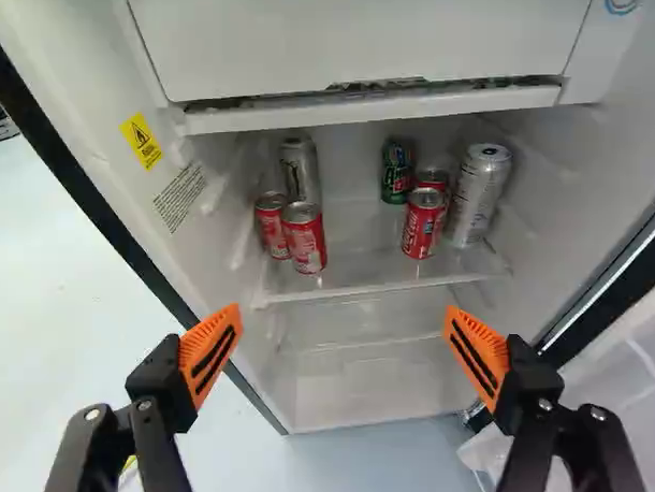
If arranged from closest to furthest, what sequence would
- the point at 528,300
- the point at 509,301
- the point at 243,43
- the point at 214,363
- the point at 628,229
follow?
the point at 214,363 < the point at 243,43 < the point at 628,229 < the point at 528,300 < the point at 509,301

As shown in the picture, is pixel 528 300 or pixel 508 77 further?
pixel 528 300

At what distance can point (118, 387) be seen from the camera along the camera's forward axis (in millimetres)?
671

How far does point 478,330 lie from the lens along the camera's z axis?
0.138m

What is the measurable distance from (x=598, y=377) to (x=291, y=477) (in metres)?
0.550

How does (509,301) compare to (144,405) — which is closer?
(144,405)

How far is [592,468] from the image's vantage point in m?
0.076

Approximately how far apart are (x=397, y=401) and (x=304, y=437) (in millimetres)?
225

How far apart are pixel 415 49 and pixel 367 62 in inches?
1.46

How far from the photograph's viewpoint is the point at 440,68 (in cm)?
20.6

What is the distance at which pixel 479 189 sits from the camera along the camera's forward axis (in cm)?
35.0

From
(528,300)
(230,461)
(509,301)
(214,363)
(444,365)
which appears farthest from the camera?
(444,365)

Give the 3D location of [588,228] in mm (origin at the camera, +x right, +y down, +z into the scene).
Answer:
(277, -19, 251)

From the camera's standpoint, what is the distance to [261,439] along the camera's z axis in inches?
21.55

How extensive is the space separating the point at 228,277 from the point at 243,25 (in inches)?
9.29

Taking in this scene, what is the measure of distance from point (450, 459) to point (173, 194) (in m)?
0.678

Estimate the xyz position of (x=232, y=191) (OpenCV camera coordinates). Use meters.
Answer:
(-0.125, -0.070, 0.350)

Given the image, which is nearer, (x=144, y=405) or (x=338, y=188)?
(x=144, y=405)

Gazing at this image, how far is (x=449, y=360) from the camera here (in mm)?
624

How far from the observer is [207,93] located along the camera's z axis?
0.210 metres

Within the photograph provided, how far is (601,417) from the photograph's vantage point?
8.7 cm

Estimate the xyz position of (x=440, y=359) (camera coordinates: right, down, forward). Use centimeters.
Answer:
(29.4, 29.4, 63.1)

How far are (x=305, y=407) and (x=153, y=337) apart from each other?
516 millimetres
